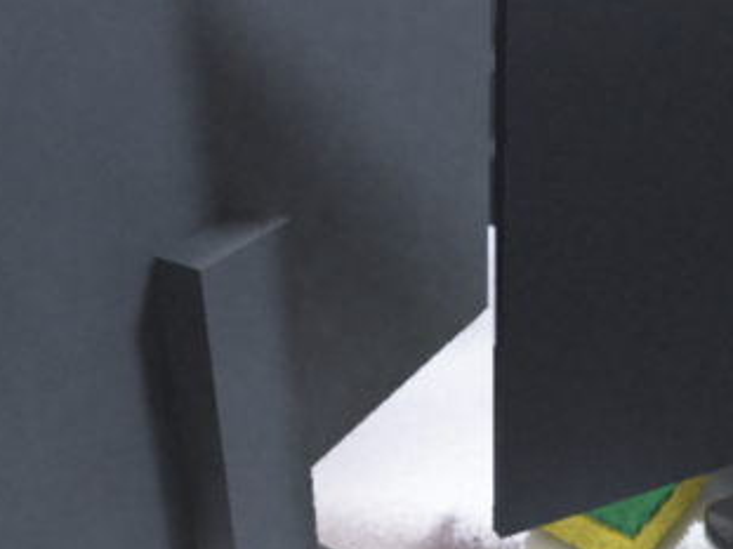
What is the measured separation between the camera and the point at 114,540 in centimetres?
38.0

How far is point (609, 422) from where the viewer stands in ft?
1.406

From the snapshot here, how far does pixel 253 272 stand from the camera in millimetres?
373

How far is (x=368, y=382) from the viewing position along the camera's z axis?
0.525 m

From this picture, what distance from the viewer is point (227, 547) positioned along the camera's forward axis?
410mm

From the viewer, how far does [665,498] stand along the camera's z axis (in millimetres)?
593
